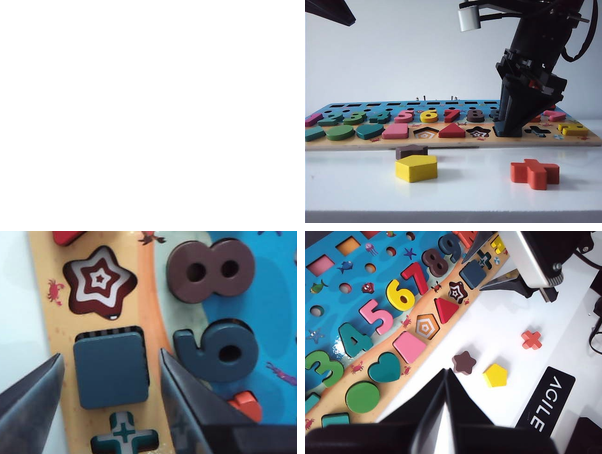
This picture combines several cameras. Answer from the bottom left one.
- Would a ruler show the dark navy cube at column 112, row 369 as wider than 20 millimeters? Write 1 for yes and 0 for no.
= 1
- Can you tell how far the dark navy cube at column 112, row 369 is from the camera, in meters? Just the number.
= 0.138
